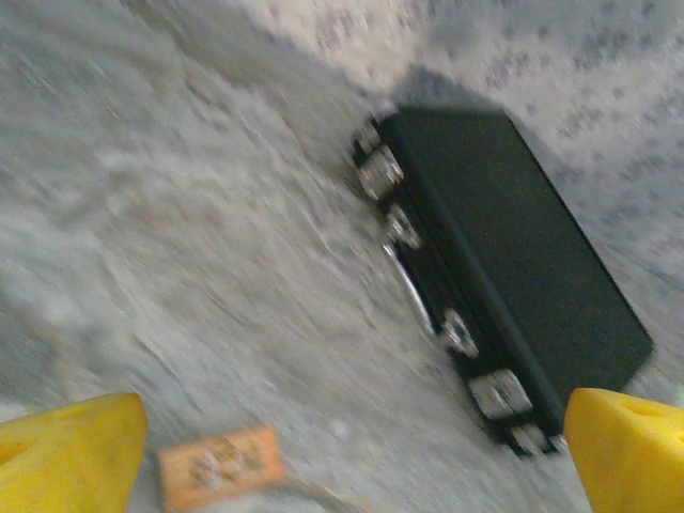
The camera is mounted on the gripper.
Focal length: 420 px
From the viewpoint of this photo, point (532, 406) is 0.286 metres away.
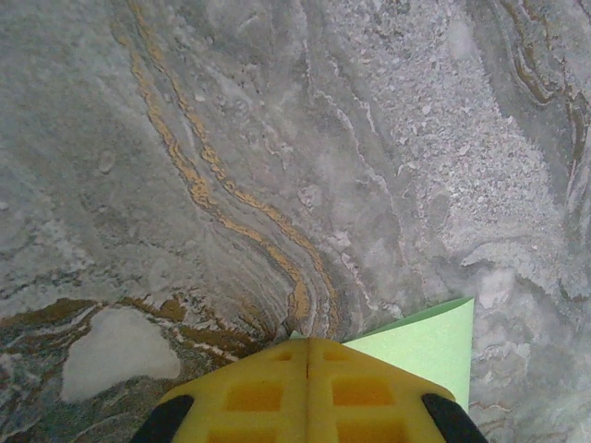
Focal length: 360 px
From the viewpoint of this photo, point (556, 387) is 0.185 metres away.
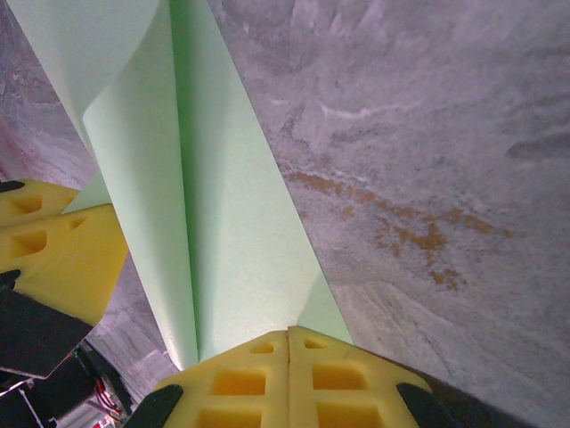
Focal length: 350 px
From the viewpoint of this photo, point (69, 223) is 0.115 metres away.
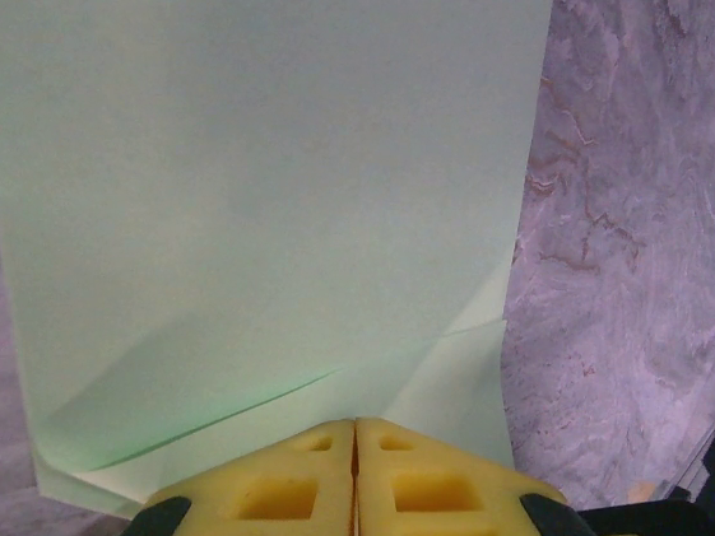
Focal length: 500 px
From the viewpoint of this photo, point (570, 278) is 0.154 metres away.
